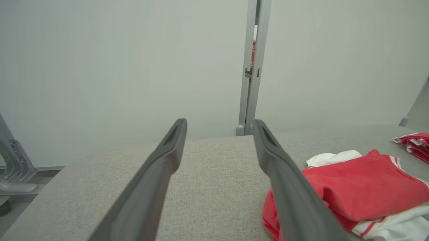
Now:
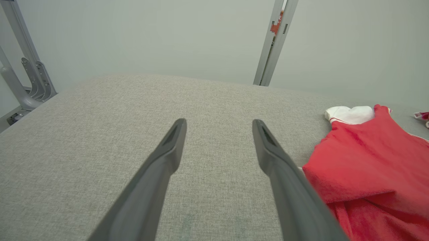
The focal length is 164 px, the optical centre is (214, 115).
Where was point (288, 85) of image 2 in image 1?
[271, 120]
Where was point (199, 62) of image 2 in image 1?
[182, 115]
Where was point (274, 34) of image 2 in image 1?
[249, 79]
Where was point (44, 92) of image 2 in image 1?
[21, 169]
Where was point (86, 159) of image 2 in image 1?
out of view
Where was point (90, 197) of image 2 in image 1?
out of view
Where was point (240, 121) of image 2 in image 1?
[239, 201]
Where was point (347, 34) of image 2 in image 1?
[314, 68]
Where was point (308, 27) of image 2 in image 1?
[278, 68]
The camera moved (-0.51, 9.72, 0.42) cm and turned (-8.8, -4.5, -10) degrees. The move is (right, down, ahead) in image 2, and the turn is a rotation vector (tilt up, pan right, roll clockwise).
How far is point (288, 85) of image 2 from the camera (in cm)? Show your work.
In image 1: (271, 120)
Lens distortion: small
With the camera's turn undone = (271, 120) rotated by (8.8, 4.5, 10) degrees = (286, 106)
Disparity in y = 106 - 85 = 21 px
Pixels from centre = 106 - 115 = -9 px
Depth = (focal length · move down - pixels from centre · move ahead) / disparity = (164 · 9.72 - (-9) · 0.42) / 21 = (1594.08 - (-3.78)) / 21 = 1597.86 / 21 = 76.1 cm
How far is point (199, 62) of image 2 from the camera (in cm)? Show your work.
In image 1: (182, 115)
Lens distortion: small
With the camera's turn undone = (182, 115) rotated by (8.8, 4.5, 10) degrees = (197, 85)
Disparity in y = 85 - 62 = 23 px
Pixels from centre = 85 - 115 = -30 px
Depth = (focal length · move down - pixels from centre · move ahead) / disparity = (164 · 9.72 - (-30) · 0.42) / 23 = (1594.08 - (-12.6)) / 23 = 1606.68 / 23 = 69.9 cm
